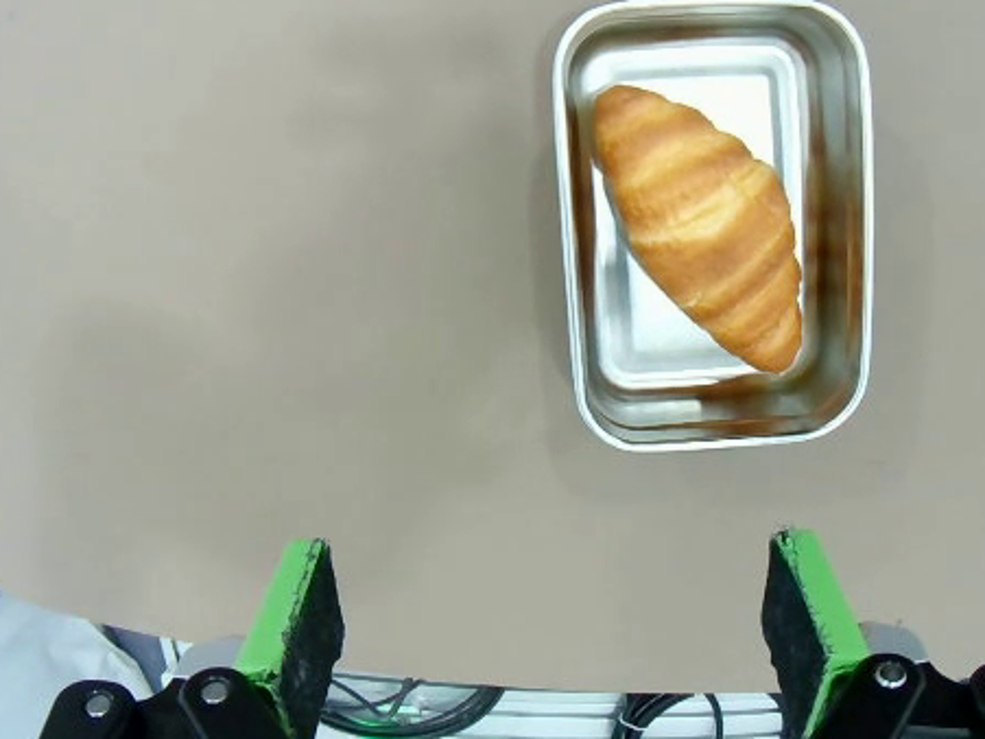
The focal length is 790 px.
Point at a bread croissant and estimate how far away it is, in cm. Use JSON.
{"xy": [704, 210], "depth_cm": 30.8}
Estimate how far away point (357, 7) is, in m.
0.338
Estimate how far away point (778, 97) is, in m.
0.339
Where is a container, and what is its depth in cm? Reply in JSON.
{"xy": [772, 68], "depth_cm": 33.5}
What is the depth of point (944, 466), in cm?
38.6
